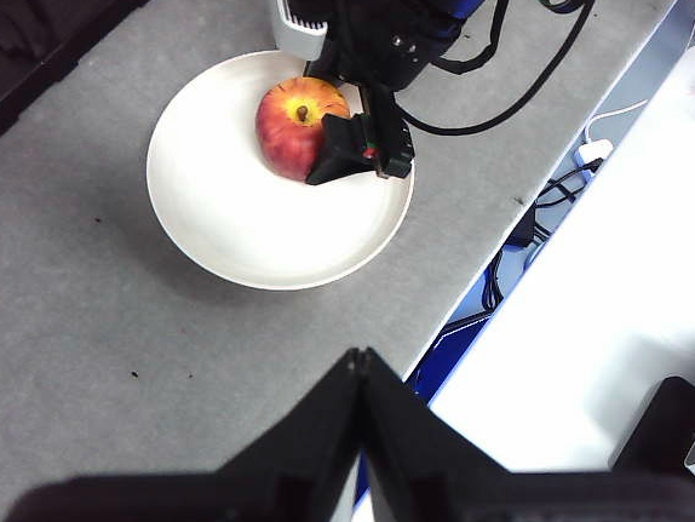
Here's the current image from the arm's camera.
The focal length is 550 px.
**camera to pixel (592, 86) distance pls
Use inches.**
18.9 inches.

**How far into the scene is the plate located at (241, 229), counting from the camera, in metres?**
0.421 metres.

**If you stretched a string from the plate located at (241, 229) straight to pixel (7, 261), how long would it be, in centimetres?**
17.2 centimetres.

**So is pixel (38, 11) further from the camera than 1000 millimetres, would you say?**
No.

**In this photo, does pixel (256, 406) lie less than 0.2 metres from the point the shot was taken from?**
No.

